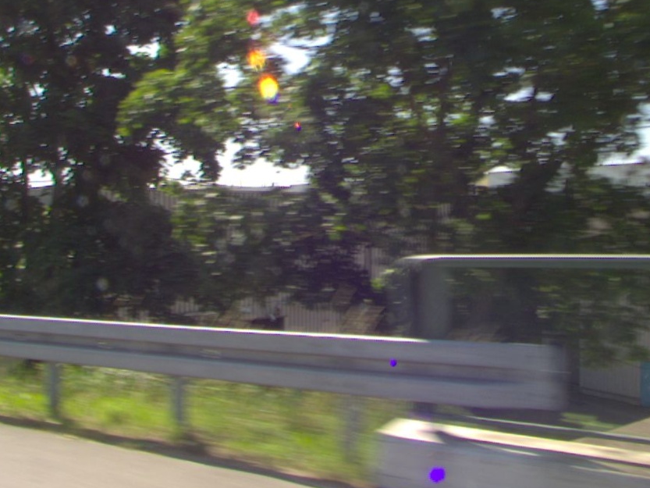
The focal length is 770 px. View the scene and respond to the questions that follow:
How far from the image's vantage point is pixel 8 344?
19.3 ft

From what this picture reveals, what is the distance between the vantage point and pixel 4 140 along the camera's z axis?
46.1 ft

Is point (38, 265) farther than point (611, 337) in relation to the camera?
Yes

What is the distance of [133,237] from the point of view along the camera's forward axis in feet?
50.9

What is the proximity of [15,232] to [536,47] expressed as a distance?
11735 millimetres

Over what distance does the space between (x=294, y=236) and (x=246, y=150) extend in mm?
3782

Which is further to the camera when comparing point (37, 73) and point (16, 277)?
point (37, 73)

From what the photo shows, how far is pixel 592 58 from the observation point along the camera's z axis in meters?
6.15

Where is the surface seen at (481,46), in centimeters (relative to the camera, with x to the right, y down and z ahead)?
(122, -148, 593)

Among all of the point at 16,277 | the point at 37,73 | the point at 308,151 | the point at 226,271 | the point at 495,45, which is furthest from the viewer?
the point at 37,73

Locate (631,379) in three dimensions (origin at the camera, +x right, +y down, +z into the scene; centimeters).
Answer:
(1389, 590, 3450)

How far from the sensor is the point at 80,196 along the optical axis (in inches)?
621

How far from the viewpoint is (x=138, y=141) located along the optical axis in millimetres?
13853

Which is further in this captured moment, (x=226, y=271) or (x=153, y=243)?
(x=153, y=243)

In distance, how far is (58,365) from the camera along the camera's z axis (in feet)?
19.1

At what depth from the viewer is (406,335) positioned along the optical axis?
160 inches

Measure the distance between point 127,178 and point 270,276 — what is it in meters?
5.90

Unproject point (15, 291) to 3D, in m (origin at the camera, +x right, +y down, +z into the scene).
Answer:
(-6.09, 0.89, 15.23)

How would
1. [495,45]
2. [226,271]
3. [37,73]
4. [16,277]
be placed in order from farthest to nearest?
1. [37,73]
2. [16,277]
3. [226,271]
4. [495,45]

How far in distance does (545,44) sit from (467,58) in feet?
2.11

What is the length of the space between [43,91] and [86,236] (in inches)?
125

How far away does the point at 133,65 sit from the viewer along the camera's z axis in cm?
1706

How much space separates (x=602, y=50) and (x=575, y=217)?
2.70m
